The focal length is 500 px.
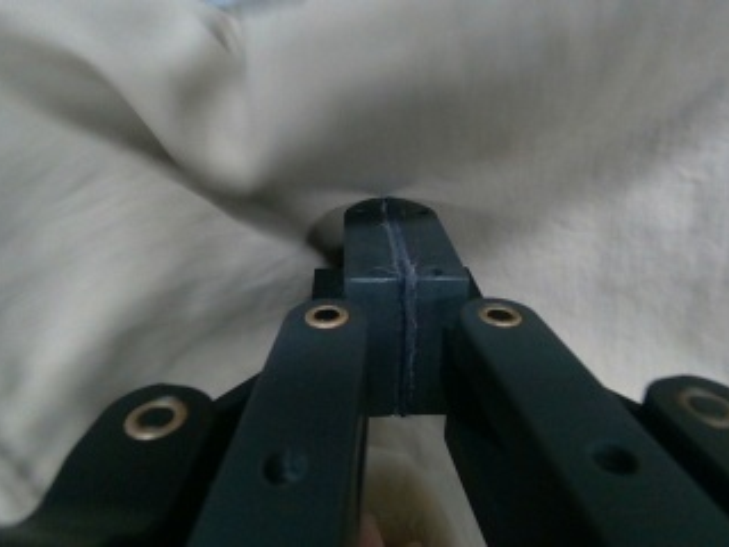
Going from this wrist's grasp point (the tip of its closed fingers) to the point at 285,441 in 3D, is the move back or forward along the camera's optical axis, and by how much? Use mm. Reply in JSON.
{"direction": "back", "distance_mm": 50}

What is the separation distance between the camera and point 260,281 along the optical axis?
15.5 cm

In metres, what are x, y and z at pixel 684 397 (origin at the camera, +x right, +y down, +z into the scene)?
(0.041, 0.016, 0.064)

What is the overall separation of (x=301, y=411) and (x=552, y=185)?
0.354 ft

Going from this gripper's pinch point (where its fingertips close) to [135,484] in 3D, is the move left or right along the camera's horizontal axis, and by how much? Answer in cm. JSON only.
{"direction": "left", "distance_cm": 2.9}

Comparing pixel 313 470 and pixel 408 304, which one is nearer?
pixel 313 470

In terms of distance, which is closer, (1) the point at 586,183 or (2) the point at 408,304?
(2) the point at 408,304

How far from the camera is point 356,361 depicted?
0.073m

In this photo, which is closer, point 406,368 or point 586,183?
point 406,368

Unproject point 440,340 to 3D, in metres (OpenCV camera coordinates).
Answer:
(0.015, 0.013, 0.096)

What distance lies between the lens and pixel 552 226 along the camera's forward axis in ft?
0.469

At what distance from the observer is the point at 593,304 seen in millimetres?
136

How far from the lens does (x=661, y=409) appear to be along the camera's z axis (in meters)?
0.062

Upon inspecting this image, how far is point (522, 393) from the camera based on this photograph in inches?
2.56

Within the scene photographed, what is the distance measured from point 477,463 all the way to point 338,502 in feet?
0.125

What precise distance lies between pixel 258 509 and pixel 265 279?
0.363ft

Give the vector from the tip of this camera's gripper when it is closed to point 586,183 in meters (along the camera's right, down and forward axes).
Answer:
(0.059, -0.021, 0.033)

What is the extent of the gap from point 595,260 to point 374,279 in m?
0.075

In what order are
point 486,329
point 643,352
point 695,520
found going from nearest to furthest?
point 695,520 → point 486,329 → point 643,352

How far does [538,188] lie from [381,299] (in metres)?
0.070

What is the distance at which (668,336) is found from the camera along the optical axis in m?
0.133

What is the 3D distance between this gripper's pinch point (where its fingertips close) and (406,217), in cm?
2.8

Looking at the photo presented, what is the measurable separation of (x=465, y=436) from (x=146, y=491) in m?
0.052

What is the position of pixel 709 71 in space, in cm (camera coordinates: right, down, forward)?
(9.6, -5.6, 13.8)

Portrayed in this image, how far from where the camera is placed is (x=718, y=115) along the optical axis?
140 millimetres

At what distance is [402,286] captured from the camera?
0.096 metres

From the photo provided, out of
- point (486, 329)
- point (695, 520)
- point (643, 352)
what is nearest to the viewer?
point (695, 520)
